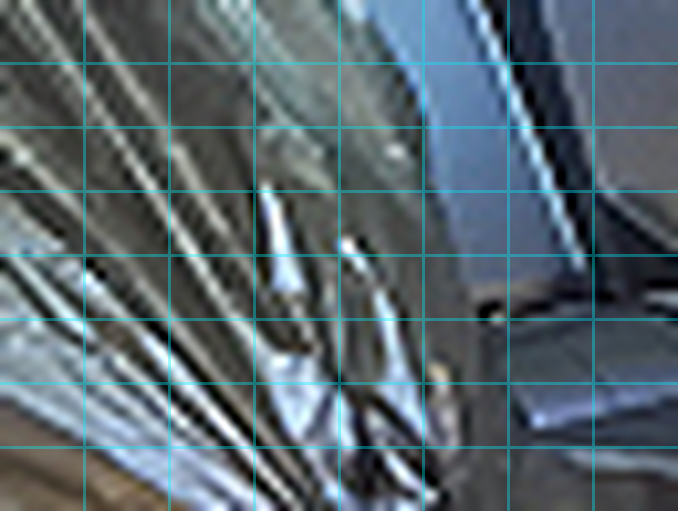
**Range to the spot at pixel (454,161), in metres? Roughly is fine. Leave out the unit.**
0.55

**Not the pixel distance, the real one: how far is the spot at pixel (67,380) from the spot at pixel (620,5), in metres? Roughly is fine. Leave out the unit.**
0.52

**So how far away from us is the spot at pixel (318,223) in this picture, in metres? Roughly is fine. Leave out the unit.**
0.13

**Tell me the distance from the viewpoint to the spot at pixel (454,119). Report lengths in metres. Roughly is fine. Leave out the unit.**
0.57

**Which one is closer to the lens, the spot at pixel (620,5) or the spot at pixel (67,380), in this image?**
spot at pixel (67,380)

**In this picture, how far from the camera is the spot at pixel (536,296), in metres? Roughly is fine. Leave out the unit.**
0.55

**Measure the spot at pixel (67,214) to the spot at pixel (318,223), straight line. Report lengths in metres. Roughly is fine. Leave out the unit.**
0.05

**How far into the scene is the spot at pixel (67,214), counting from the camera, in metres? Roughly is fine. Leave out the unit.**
0.15

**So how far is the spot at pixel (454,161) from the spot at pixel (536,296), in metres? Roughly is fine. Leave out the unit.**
0.09

